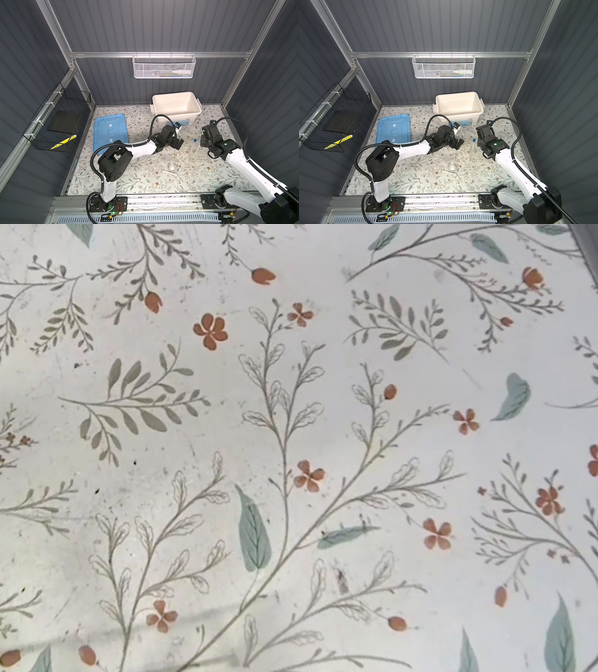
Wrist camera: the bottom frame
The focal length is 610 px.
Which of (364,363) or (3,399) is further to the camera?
(364,363)

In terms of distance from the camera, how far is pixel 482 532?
301 millimetres

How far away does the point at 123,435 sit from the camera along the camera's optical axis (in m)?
0.264

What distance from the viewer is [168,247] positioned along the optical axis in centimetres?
29.0

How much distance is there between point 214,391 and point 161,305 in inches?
1.87

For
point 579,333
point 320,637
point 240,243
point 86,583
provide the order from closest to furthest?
point 86,583, point 320,637, point 240,243, point 579,333

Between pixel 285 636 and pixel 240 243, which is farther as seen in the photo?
pixel 240 243

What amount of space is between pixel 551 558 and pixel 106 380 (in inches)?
8.55

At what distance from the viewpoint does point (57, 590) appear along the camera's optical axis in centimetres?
24.3

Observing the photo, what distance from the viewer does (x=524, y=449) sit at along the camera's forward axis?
316 mm

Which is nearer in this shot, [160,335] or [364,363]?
[160,335]

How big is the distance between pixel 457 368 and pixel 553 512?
0.075m

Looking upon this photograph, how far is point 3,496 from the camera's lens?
0.244 meters

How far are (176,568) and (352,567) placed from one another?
0.078 meters

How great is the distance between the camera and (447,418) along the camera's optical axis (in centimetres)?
30.9

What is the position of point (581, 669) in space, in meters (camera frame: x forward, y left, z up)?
(0.298, -0.117, -0.088)

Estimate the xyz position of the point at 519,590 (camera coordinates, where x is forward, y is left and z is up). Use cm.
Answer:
(29.9, -9.3, -5.7)

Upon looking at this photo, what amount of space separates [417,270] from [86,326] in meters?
0.172

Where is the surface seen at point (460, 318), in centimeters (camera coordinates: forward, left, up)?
(32.4, -7.8, 6.4)

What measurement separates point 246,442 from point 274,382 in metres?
0.031

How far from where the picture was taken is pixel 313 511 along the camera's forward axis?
0.281 m

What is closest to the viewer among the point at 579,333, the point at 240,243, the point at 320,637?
the point at 320,637

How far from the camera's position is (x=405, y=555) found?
0.288 meters
